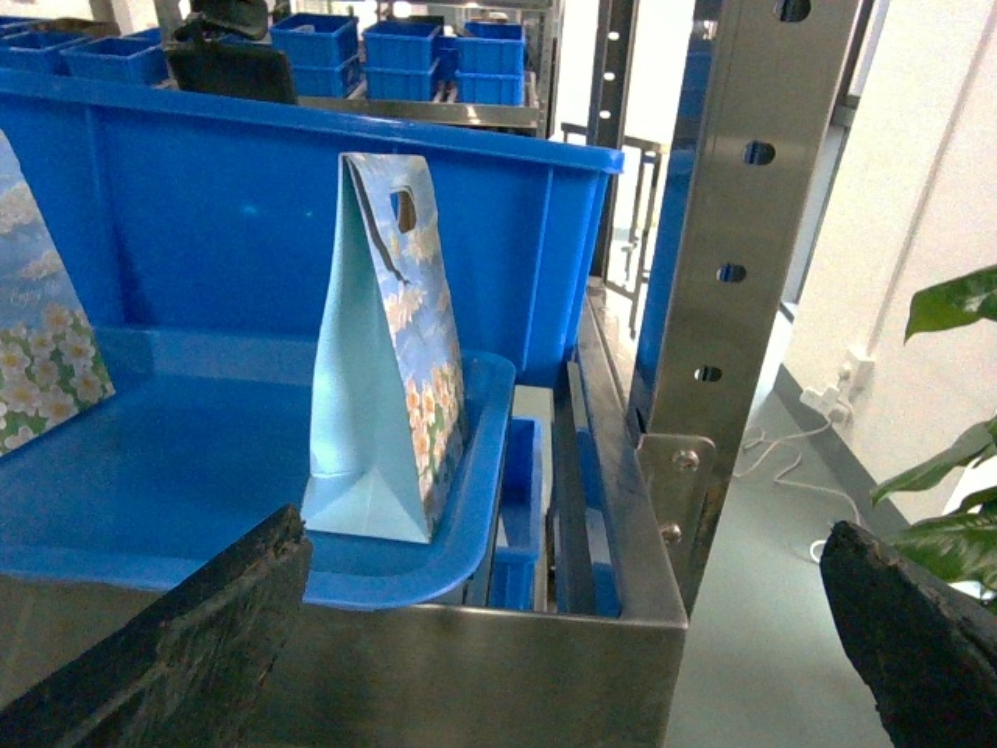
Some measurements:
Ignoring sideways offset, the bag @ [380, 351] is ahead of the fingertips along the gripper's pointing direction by 14 centimeters.
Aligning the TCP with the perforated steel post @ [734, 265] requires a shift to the right.
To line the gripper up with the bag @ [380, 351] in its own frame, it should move 6 centimeters to the left and 4 centimeters down.
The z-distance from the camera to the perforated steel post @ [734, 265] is 27 centimeters.
